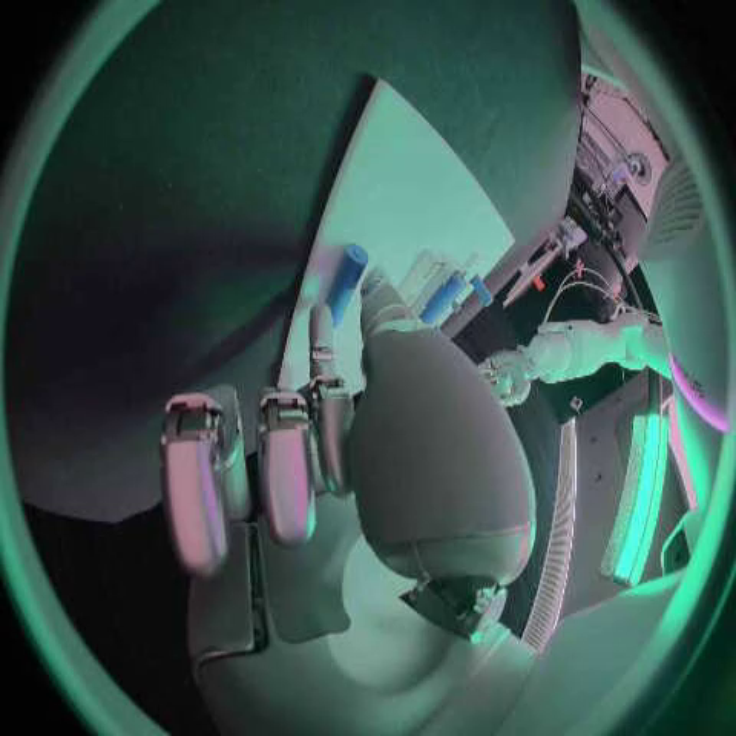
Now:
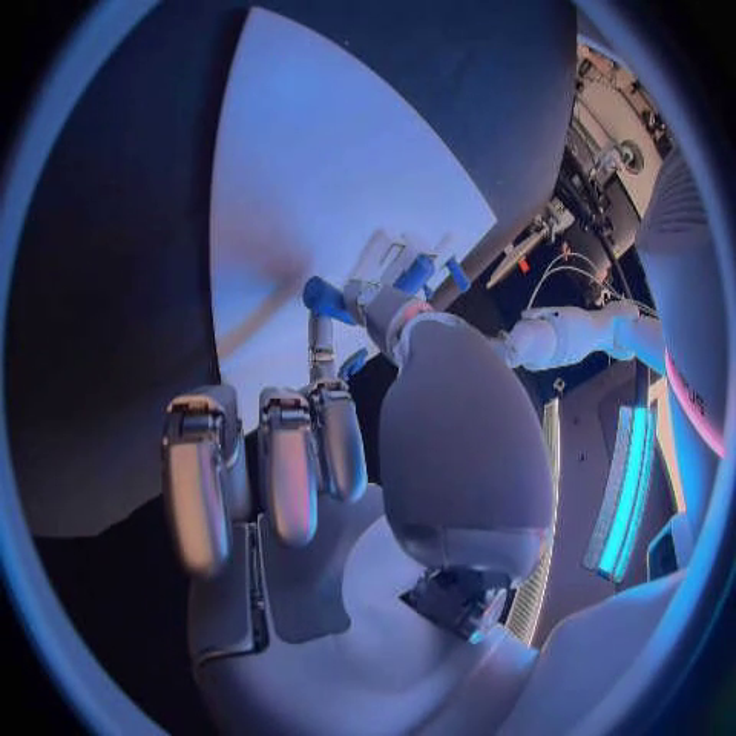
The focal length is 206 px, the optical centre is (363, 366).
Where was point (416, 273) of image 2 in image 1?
[451, 288]
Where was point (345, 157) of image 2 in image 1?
[410, 191]
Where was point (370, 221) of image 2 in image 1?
[419, 242]
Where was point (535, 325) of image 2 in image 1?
[551, 339]
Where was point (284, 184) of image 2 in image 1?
[368, 208]
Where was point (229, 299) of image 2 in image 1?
[308, 296]
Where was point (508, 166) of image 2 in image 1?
[524, 191]
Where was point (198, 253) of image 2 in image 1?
[295, 251]
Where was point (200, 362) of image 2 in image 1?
[267, 353]
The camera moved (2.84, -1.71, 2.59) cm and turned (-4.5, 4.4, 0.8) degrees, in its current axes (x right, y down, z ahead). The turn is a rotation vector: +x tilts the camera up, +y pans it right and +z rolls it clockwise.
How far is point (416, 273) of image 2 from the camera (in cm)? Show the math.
In image 1: (451, 288)
Lens distortion: too large to triangulate
Estimated depth ≈ 17.2 cm
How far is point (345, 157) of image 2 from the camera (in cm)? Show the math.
In image 1: (410, 191)
Lens distortion: too large to triangulate
Estimated depth ≈ 7.8 cm
